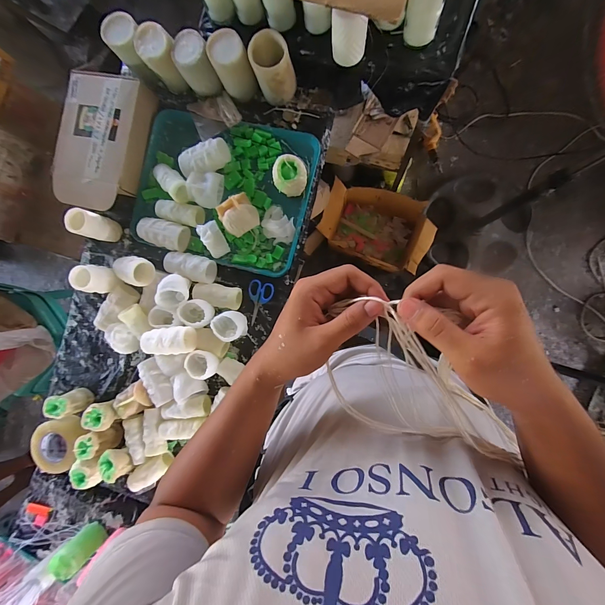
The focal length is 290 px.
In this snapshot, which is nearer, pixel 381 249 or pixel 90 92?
pixel 90 92

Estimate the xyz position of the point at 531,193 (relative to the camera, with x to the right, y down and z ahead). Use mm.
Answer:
(658, -313, 845)

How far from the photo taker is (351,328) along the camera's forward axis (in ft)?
0.828

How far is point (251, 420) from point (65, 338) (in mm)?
748

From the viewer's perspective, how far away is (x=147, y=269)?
699 mm

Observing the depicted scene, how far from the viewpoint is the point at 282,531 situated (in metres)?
0.205

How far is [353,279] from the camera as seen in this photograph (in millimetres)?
260

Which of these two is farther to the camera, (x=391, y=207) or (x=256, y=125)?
(x=391, y=207)

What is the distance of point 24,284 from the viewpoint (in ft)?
5.455

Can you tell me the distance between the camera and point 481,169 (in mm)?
1229

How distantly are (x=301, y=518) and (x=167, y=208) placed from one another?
70.2 cm

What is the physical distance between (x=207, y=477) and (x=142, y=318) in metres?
0.521

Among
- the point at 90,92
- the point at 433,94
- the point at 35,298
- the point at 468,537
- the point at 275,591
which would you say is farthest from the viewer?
the point at 35,298

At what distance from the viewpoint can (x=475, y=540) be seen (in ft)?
0.636

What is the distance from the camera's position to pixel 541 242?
1.205m

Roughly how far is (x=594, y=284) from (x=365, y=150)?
1.092 meters

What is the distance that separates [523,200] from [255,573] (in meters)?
1.091

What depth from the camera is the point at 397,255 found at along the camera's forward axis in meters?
1.299

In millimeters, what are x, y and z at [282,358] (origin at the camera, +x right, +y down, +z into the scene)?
(-19, 52, 269)

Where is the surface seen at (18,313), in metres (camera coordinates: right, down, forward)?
(-1.054, 0.039, 1.091)

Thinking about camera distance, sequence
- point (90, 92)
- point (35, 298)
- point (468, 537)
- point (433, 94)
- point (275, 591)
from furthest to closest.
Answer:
point (35, 298) → point (90, 92) → point (433, 94) → point (468, 537) → point (275, 591)

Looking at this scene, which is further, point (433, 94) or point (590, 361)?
point (590, 361)

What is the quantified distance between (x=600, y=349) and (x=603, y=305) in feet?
0.619
